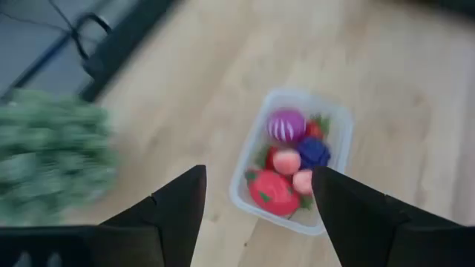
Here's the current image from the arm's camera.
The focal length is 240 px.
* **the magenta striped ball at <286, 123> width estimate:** 4.8 centimetres
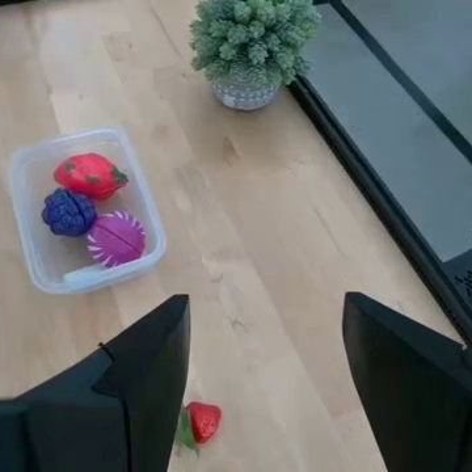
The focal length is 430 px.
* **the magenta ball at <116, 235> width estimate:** 5.5 centimetres
